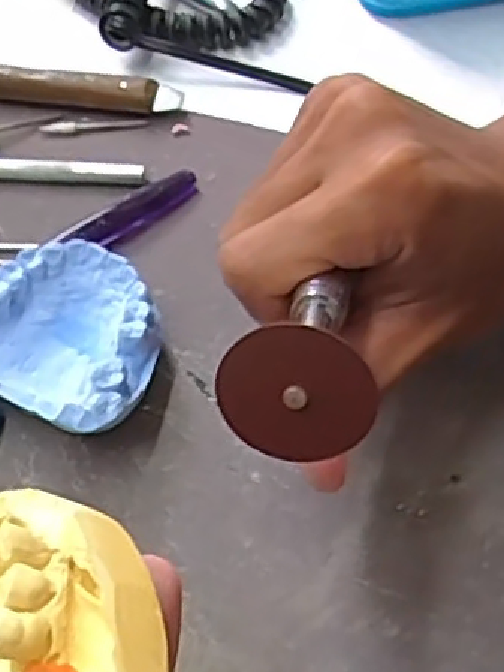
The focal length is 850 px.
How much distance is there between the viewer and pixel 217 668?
242mm

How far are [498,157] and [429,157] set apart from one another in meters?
0.043

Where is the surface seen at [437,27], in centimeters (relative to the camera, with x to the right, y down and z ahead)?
(9.1, -15.1, 40.2)

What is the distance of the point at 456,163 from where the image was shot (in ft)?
0.726

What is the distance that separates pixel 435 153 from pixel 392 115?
0.049 feet

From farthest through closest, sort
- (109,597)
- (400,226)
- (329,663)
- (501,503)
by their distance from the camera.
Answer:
(501,503)
(329,663)
(400,226)
(109,597)

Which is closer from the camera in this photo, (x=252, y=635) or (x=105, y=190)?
(x=252, y=635)

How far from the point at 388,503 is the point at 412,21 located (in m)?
0.247

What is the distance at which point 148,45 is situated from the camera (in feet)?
1.213

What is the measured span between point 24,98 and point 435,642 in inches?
10.37

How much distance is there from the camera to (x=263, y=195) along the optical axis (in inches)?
9.21

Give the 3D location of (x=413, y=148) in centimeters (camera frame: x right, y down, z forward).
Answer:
(4.0, -4.7, 20.9)

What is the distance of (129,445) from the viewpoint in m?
0.279

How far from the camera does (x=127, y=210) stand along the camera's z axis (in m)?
0.317

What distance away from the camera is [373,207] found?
0.682 ft

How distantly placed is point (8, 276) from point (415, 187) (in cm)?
14.1

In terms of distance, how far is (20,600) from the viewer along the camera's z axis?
14.4 centimetres

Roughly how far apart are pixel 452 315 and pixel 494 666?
3.96 inches

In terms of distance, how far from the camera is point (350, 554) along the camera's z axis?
260 millimetres

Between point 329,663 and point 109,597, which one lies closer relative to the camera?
point 109,597

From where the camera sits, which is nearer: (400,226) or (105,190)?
(400,226)

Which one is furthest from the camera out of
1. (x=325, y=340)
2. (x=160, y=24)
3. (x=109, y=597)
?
(x=160, y=24)

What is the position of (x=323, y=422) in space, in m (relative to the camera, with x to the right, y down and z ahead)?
(0.015, 0.018, 0.181)
